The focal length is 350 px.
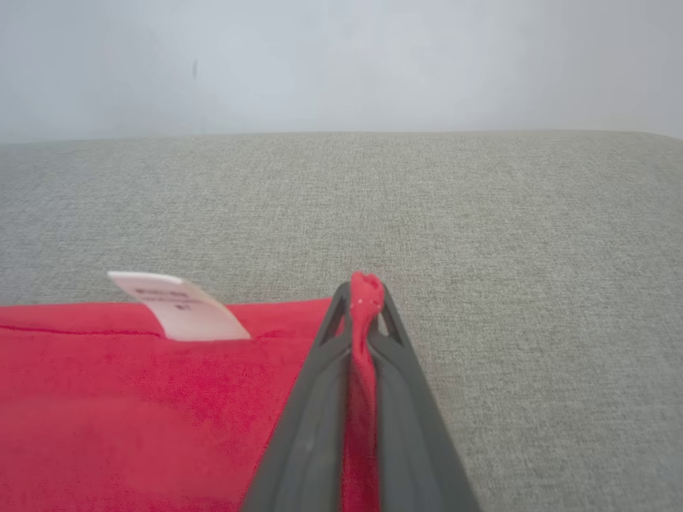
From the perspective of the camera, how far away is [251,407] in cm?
11.7

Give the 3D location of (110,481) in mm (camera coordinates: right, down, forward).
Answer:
(-72, 70, 106)

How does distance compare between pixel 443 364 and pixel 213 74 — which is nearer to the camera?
pixel 443 364

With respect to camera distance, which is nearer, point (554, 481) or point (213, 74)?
point (554, 481)

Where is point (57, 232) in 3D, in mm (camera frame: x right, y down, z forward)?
(-155, -13, 200)

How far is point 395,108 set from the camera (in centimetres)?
39.3

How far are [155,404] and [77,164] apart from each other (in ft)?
0.72

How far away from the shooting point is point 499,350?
0.422 ft

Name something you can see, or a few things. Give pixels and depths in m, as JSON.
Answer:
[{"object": "pale wall", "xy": [344, 56], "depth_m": 0.365}]

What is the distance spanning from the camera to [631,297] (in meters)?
0.14

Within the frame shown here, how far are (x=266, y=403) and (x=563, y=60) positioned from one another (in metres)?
0.42

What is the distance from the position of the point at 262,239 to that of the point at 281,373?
0.08 metres

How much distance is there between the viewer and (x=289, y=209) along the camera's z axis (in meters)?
0.20

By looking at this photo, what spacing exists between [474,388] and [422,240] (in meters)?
0.08

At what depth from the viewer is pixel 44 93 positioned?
41.5cm

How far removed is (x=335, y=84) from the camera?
0.38 m

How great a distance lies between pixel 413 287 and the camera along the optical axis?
6.00 inches

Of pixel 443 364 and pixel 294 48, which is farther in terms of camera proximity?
pixel 294 48
